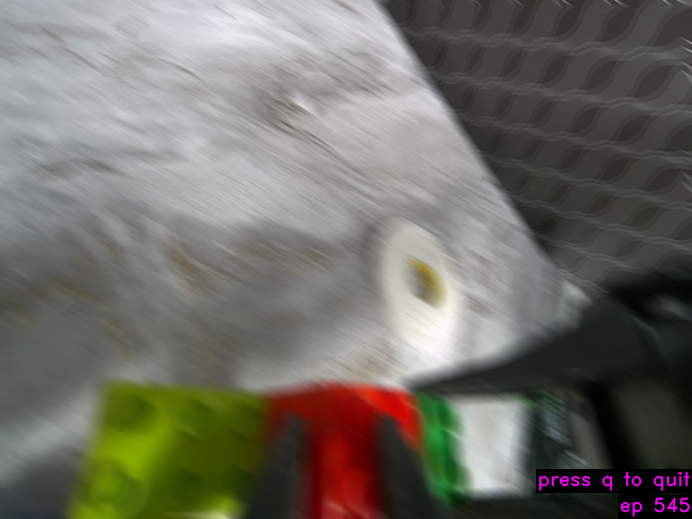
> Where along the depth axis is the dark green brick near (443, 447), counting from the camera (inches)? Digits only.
5.1
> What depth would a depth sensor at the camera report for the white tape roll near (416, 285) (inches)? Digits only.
13.8
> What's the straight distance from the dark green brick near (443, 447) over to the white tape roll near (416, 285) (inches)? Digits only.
9.0
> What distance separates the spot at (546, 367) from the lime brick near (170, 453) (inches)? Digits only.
4.7
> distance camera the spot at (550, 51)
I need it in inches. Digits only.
19.1
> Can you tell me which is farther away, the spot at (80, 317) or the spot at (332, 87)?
spot at (332, 87)
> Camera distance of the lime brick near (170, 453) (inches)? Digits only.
3.8
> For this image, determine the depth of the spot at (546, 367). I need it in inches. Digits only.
4.8
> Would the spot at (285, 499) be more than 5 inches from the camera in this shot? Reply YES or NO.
NO
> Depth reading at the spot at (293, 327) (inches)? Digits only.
9.8
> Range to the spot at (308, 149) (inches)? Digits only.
12.5
